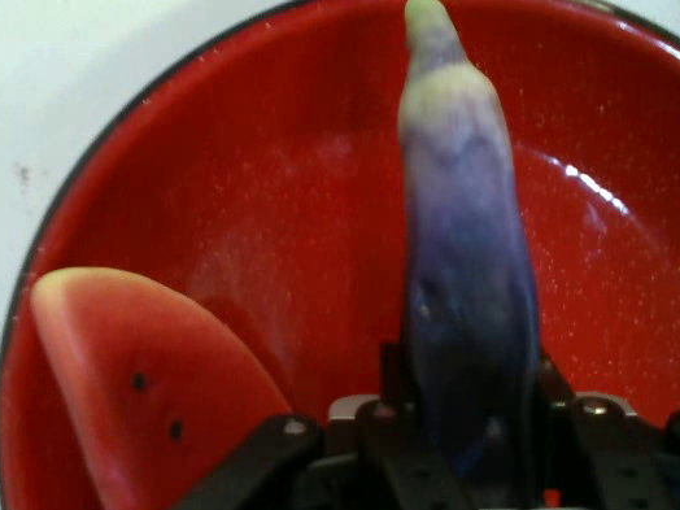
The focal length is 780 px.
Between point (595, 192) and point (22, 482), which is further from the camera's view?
point (595, 192)

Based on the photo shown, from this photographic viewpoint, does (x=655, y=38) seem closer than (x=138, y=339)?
No

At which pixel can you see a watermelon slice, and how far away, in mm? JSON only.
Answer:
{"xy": [148, 404], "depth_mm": 179}

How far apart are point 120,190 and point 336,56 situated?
0.074 m

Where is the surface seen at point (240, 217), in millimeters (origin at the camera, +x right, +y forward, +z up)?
(-31, 247, 12)

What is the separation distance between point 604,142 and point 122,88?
0.152m

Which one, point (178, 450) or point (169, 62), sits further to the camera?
point (169, 62)

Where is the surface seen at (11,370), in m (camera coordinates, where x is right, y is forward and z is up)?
(-0.091, 0.217, -0.032)

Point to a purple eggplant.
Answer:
[466,262]

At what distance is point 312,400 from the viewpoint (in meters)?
0.244

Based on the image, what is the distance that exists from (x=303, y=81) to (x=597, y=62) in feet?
0.275

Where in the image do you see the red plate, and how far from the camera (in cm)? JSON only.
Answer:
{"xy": [265, 184], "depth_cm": 24.6}

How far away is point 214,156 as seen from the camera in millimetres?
240

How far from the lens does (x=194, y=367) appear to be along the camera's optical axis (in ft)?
0.631

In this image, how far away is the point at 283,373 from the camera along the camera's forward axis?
245 mm

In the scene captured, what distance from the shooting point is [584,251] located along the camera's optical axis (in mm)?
244

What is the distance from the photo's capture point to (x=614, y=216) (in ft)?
0.798

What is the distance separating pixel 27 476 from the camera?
0.218 m

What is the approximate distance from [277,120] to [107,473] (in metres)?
0.118

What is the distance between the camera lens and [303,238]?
24.7 cm
